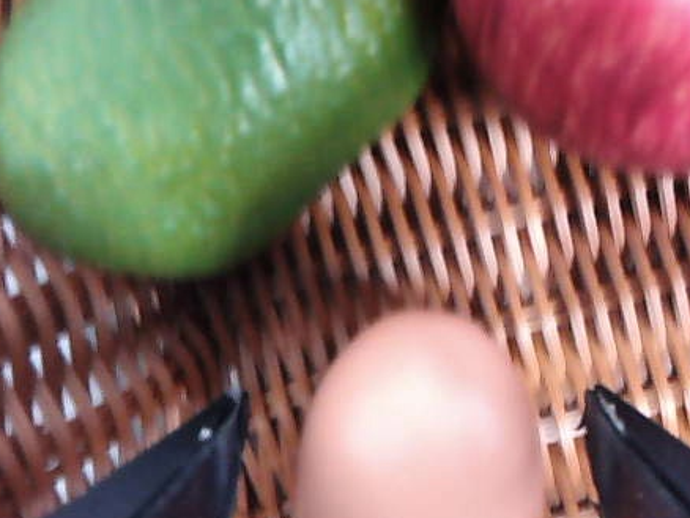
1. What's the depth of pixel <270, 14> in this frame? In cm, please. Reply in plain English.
In this image, the depth of pixel <270, 14> is roughly 9.3 centimetres.
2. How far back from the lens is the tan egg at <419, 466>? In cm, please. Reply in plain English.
The tan egg at <419, 466> appears at a camera distance of 11.2 centimetres.
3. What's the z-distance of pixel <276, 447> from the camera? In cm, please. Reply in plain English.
Seen from the camera, pixel <276, 447> lies at a depth of 15.4 centimetres.
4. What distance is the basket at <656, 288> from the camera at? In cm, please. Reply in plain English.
As far as I can tell, the basket at <656, 288> is 13.7 centimetres from the camera.
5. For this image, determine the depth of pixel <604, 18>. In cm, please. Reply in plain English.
Seen from the camera, pixel <604, 18> lies at a depth of 7.4 centimetres.
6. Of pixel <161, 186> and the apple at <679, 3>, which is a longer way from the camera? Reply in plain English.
Of pixel <161, 186> and the apple at <679, 3>, the more remote from the camera is pixel <161, 186>.
